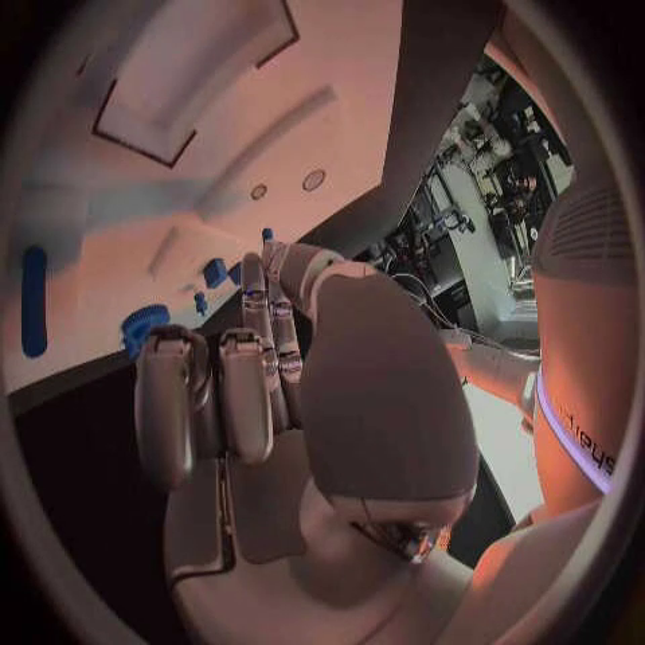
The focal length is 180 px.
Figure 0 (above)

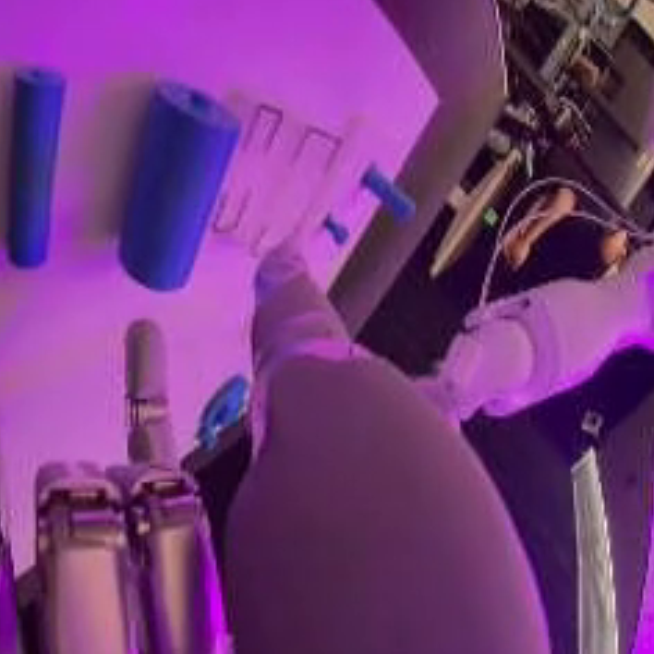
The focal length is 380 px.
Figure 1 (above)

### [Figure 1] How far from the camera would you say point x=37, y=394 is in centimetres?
approx. 14.0 centimeters

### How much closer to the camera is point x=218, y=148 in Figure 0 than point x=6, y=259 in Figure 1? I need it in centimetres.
2.3 centimeters

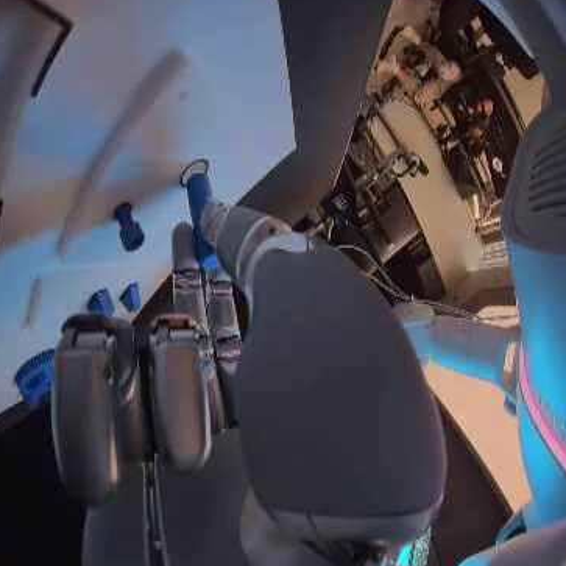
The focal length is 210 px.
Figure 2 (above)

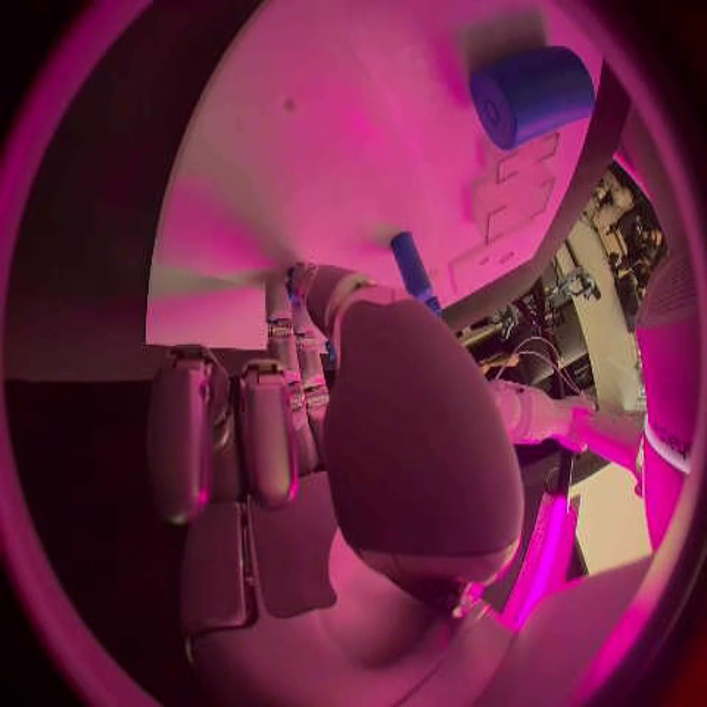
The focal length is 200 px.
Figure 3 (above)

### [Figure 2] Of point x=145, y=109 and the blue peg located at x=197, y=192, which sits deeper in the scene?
the blue peg located at x=197, y=192

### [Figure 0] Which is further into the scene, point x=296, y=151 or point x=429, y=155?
point x=429, y=155

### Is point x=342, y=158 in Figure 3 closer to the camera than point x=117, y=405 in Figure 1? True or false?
true

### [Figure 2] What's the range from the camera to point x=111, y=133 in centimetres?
approx. 6.3 centimeters

